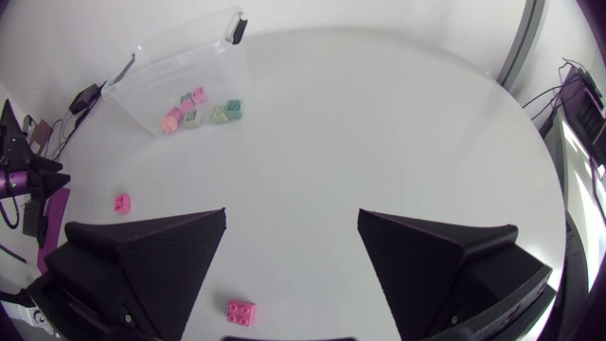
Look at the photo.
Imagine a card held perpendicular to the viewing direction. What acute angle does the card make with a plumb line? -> Roughly 61°.
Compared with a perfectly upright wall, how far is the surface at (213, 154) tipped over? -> Roughly 90°.
